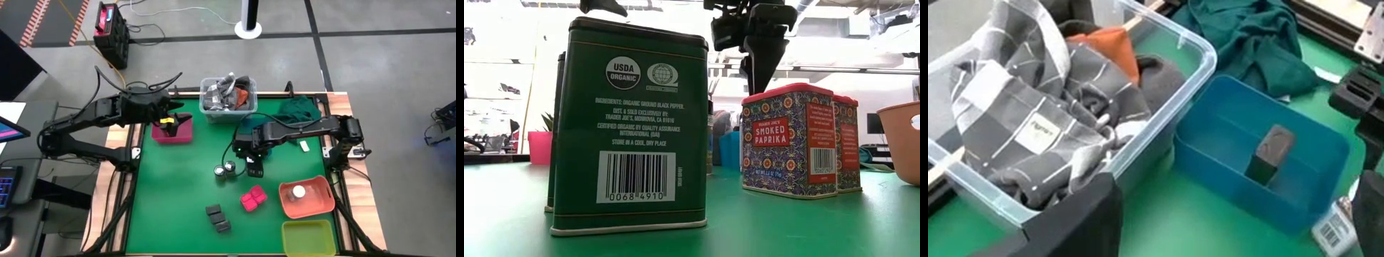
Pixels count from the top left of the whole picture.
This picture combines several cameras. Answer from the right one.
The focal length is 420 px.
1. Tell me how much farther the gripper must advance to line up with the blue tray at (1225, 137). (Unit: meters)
0.420m
